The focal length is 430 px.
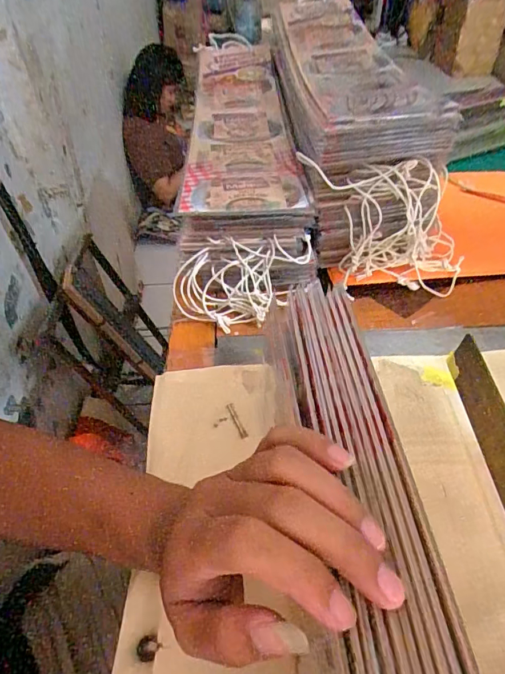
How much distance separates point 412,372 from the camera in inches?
16.70

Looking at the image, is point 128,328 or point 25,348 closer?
point 25,348

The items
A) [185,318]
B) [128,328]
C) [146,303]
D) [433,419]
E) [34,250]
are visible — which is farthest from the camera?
[146,303]

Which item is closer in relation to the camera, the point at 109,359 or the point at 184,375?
the point at 184,375

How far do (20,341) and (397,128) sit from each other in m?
0.956

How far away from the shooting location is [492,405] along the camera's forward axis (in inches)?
13.55

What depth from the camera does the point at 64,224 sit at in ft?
4.015

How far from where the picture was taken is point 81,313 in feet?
3.631

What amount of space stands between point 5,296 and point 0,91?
487mm

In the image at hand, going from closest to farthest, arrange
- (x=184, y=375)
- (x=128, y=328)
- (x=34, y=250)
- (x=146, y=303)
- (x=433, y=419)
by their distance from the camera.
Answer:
(x=433, y=419)
(x=184, y=375)
(x=34, y=250)
(x=128, y=328)
(x=146, y=303)

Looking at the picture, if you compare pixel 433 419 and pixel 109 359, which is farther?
pixel 109 359

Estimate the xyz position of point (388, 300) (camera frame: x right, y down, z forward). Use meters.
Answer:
(0.153, -0.041, 0.490)

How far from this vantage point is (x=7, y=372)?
912 millimetres

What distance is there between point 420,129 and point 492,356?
228 mm

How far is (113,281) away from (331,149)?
108.3 cm

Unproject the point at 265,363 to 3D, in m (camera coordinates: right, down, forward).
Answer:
(0.013, 0.026, 0.430)

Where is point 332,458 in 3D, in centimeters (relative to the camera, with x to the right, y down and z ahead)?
(3.7, 5.6, 20.1)

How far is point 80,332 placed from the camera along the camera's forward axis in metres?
1.147

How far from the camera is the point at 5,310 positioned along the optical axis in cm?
97.1

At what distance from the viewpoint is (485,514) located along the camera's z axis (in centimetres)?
32.7

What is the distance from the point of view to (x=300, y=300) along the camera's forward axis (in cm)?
30.8

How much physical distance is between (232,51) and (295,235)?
56.6 centimetres

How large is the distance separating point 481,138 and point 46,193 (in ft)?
3.403
